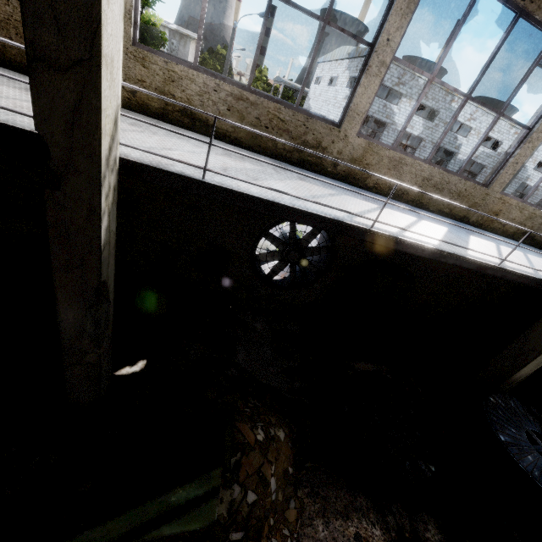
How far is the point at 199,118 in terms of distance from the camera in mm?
4863

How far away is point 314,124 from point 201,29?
233 centimetres

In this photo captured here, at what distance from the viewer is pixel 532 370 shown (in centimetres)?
552

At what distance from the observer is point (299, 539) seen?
4023mm

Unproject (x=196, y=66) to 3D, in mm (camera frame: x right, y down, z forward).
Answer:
(-1240, -3384, 4484)

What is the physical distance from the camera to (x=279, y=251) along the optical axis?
685 cm

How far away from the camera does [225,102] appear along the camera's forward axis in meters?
4.77

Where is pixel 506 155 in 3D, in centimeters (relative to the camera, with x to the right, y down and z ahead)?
(536, -263, 616)

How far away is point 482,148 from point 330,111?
16.8 m

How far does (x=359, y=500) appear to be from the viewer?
4703mm

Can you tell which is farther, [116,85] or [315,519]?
[315,519]

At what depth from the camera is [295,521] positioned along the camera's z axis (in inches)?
164

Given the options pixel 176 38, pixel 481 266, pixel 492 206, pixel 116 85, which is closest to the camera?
pixel 116 85

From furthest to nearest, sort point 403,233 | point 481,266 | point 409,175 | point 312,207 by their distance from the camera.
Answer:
point 409,175 > point 481,266 > point 403,233 > point 312,207

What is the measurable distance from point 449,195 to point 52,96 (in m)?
7.33

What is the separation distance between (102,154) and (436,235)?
5.06 metres

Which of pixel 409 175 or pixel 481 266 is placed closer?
pixel 481 266

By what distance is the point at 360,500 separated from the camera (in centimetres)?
472

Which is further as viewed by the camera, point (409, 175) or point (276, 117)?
point (409, 175)

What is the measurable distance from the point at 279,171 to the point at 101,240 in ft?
10.1

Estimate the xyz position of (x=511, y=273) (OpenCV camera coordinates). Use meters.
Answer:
(4.10, 0.05, 4.61)

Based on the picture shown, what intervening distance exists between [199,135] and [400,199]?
15.1 feet

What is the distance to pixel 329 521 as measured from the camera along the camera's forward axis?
4.32 metres
